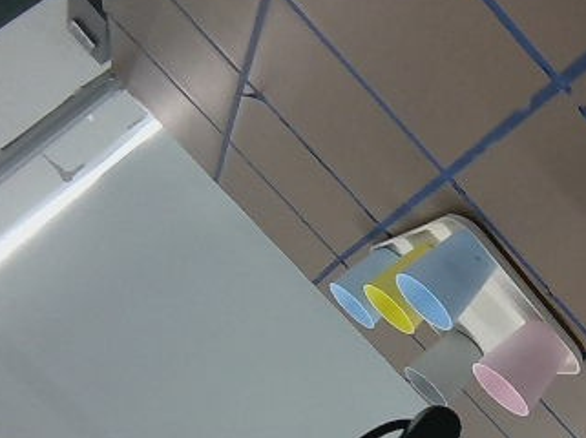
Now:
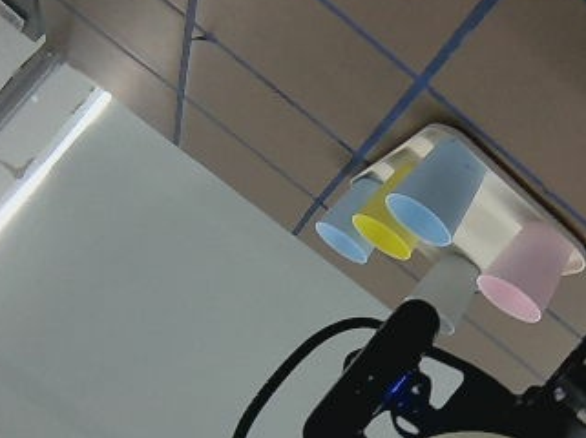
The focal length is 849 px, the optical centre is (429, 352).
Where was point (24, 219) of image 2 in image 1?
[63, 222]
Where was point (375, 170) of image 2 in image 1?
[395, 243]
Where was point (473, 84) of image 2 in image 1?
[494, 187]
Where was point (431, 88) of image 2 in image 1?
[455, 182]
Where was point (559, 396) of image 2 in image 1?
moved
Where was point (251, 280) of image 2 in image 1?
[270, 314]
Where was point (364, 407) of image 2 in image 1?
moved
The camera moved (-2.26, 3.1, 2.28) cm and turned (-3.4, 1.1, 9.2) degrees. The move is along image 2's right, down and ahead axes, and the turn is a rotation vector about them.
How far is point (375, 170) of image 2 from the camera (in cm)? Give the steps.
Same point in image 1: (395, 243)
Lens distortion: small
Without the rotation = (395, 243) rotated by (3.4, -1.1, -9.2) degrees = (357, 200)
Parallax in y = 200 - 170 = 30 px
Pixels from centre = 200 - 352 = -152 px
Depth = (focal length * move down - pixels from centre * move ahead) / parallax = (849 * 3.1 - (-152) * 2.28) / 30 = (2631.9 - (-346.56)) / 30 = 2978.46 / 30 = 99.3 cm
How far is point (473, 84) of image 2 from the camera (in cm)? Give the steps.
Same point in image 1: (494, 187)
Lens distortion: small
Without the rotation = (494, 187) rotated by (3.4, -1.1, -9.2) degrees = (447, 127)
Parallax in y = 127 - 84 = 43 px
Pixels from centre = 127 - 352 = -225 px
Depth = (focal length * move down - pixels from centre * move ahead) / parallax = (849 * 3.1 - (-225) * 2.28) / 43 = (2631.9 - (-513)) / 43 = 3144.9 / 43 = 73.1 cm
